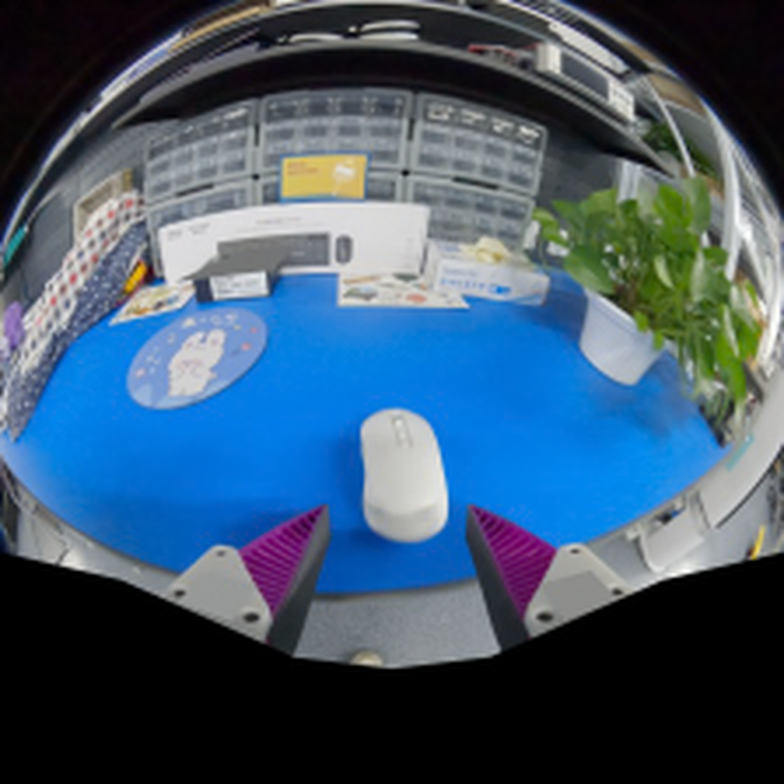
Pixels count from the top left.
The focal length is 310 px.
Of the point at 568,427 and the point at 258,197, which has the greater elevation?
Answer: point at 258,197
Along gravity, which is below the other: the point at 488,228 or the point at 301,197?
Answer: point at 488,228
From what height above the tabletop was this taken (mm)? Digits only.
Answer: 216
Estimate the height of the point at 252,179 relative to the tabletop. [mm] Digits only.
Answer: 193
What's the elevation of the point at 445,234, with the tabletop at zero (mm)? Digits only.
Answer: 74
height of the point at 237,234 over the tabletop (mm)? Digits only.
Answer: 93
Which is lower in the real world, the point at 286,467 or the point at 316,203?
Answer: point at 286,467
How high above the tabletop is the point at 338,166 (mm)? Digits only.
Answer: 205
